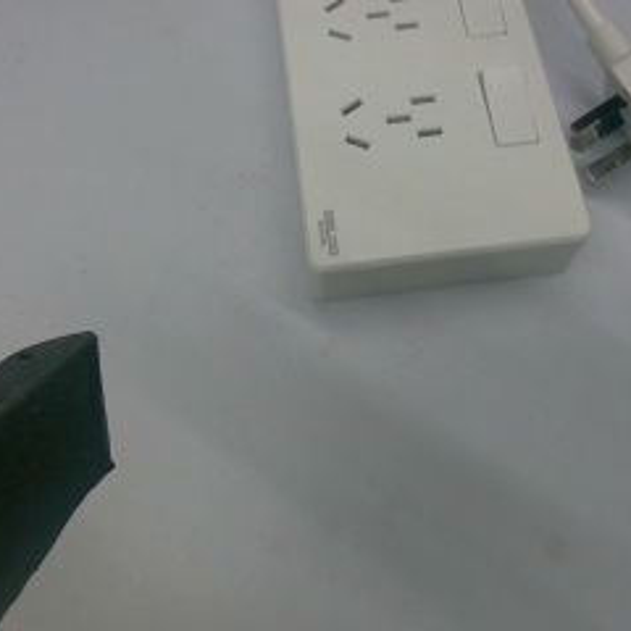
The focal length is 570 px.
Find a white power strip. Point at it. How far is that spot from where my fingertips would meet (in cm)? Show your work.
Where the fingertips would meet: at (372, 348), depth ≈ 11.2 cm
White power strip: at (443, 198), depth ≈ 17.3 cm
Forward = object depth − fingertip depth = 17.3 − 11.2 = 6.1 cm
Right of the fingertips ≈ 2.6 cm
Down from the fingertips ≈ -4.2 cm
Straight-line distance = √(forward² + right² + down²) = √(6.1² + 2.6² + (-4.2)²) = 7.8 cm
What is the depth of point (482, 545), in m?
0.164
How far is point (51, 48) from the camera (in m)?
0.233
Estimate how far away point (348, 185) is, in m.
0.177
